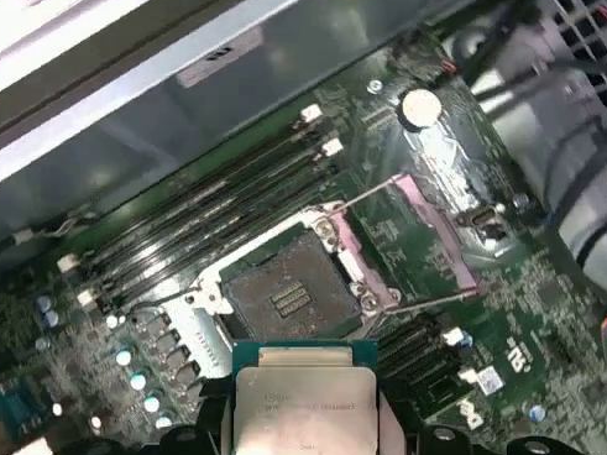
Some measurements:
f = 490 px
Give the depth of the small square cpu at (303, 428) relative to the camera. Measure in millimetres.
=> 147 mm.
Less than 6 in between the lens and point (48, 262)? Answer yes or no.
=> No.
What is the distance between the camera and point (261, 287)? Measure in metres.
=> 0.264 m.
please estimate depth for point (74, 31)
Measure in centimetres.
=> 27.9 cm.
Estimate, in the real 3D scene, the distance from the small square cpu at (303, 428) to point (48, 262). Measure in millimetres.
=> 187 mm.
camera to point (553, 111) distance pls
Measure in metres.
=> 0.288 m.
